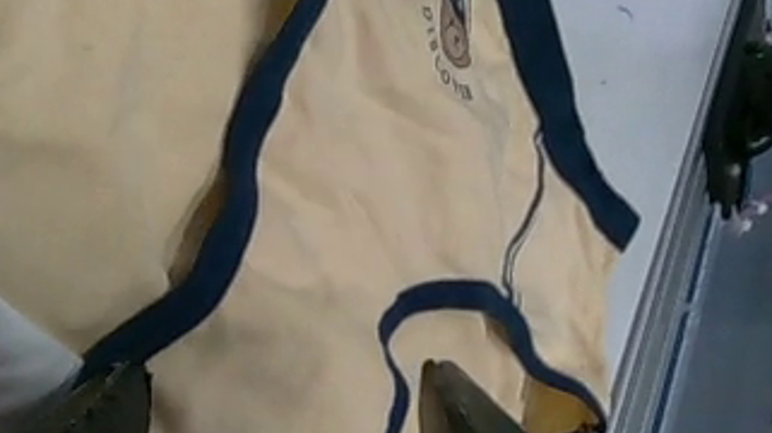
The cloth at pixel [174, 70] closer than 3 inches to the fingertips? (yes/no)
=> yes
